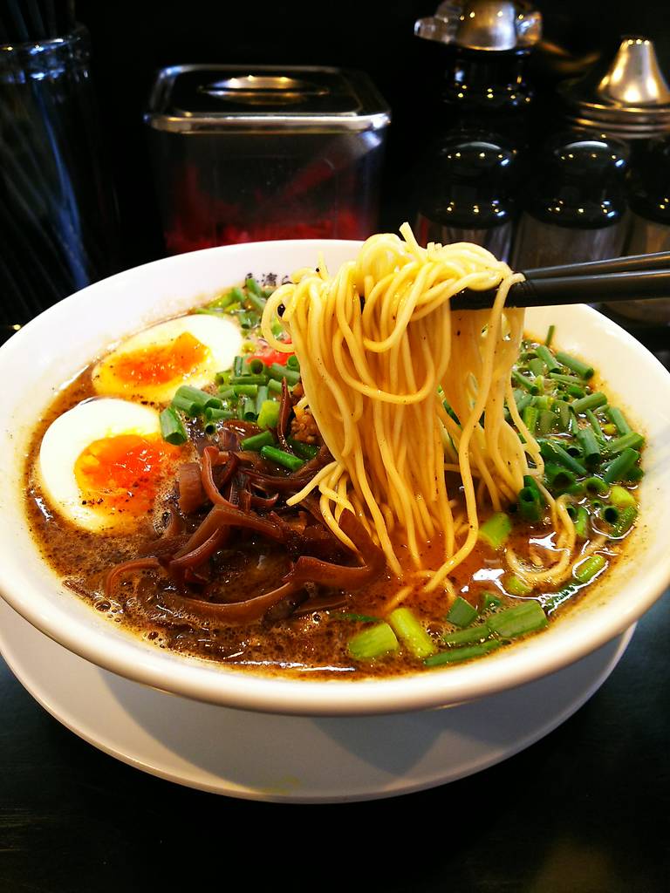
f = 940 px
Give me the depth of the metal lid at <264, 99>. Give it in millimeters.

414

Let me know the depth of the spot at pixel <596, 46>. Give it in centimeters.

44.7

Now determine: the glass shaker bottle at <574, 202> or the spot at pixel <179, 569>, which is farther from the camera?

glass shaker bottle at <574, 202>

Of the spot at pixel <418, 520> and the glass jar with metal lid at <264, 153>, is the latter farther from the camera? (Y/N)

Y

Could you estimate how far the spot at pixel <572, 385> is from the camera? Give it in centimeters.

34.7

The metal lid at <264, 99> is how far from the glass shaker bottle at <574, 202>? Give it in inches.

5.6

